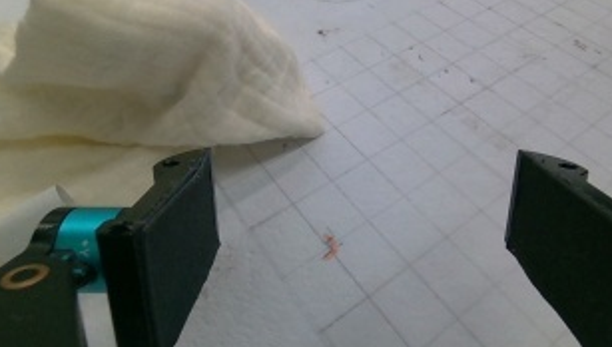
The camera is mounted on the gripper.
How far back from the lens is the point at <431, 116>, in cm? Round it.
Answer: about 20 cm
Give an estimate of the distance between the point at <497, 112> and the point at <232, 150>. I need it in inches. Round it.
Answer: about 5 in
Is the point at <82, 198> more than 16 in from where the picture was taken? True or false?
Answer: false
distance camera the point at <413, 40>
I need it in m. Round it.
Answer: about 0.24 m
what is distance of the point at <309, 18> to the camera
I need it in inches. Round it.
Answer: about 10 in
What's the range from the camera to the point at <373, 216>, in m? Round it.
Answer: about 0.17 m
